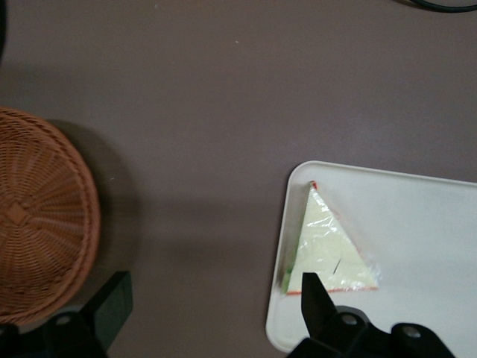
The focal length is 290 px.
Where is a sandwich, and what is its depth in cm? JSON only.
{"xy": [329, 254], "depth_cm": 39.4}
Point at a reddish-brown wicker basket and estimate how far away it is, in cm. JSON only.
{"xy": [37, 216], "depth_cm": 41.5}
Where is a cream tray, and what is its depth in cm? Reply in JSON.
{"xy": [425, 239], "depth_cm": 38.5}
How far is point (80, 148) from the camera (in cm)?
42.4
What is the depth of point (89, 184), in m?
0.363
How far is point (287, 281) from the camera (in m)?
0.400
